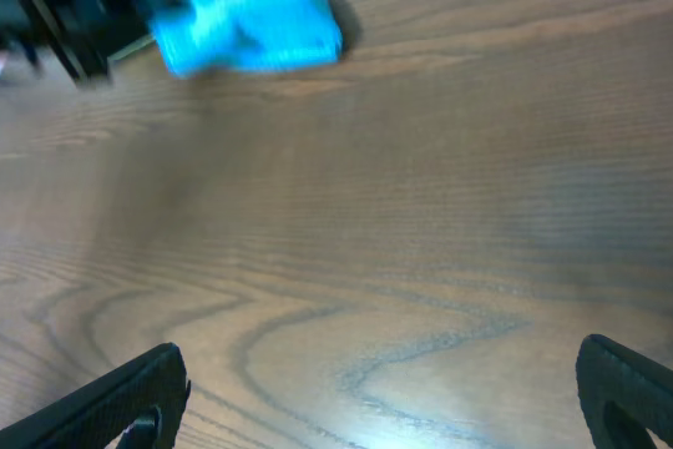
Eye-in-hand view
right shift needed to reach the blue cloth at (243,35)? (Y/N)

N

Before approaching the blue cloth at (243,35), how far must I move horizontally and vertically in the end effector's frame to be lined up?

103 millimetres left, 74 millimetres up

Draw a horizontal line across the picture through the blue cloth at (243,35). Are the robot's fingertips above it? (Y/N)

N

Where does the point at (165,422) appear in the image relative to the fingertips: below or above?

below

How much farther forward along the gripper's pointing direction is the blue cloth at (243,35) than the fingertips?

~278 millimetres

